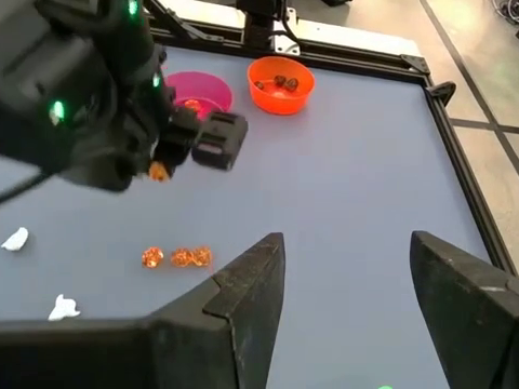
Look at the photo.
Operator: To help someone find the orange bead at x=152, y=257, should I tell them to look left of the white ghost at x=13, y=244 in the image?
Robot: No
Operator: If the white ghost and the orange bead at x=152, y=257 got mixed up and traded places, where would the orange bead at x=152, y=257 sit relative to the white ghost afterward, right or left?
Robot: Left
